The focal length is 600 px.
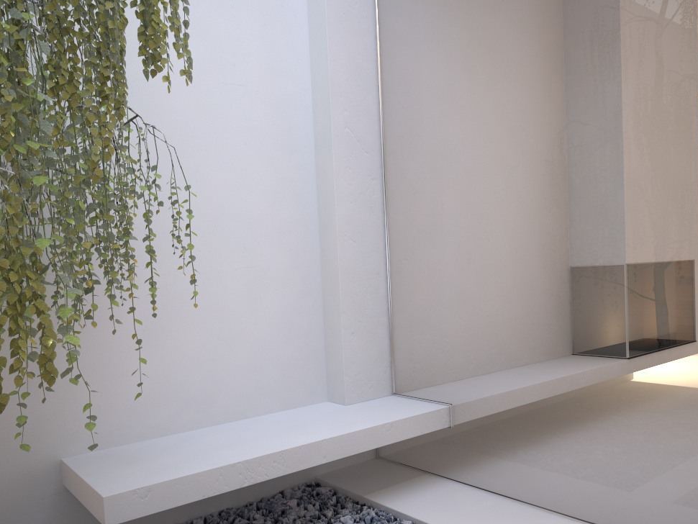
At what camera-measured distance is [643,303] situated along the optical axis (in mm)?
1998

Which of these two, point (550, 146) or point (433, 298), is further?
point (433, 298)

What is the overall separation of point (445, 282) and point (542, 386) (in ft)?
2.53

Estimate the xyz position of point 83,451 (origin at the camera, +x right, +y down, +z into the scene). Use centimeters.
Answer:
(-103, 79, 286)

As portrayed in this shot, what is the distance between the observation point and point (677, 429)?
6.16ft

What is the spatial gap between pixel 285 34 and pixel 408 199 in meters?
1.04

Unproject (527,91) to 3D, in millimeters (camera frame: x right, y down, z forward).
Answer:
(719, -718, 2484)

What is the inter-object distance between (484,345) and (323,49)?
1.74 meters

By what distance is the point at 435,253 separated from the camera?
3.04 m

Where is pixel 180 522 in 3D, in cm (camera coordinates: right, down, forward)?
(-72, 119, 302)

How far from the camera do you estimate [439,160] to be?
118 inches

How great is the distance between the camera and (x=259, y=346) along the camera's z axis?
3.24 meters

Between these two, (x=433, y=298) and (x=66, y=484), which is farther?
(x=433, y=298)

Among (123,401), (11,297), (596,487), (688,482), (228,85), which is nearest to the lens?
(11,297)

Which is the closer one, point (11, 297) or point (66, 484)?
point (11, 297)

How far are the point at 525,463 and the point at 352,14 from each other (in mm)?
2447

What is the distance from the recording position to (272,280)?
329cm

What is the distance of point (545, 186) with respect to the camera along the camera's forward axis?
2.40 meters

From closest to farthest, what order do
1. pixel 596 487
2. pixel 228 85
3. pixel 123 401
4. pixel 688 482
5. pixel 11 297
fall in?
pixel 11 297 → pixel 688 482 → pixel 596 487 → pixel 123 401 → pixel 228 85

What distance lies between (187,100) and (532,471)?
231cm

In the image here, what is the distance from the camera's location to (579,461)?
7.41ft

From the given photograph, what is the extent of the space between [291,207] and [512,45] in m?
1.40

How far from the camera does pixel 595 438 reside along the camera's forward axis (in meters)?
2.19
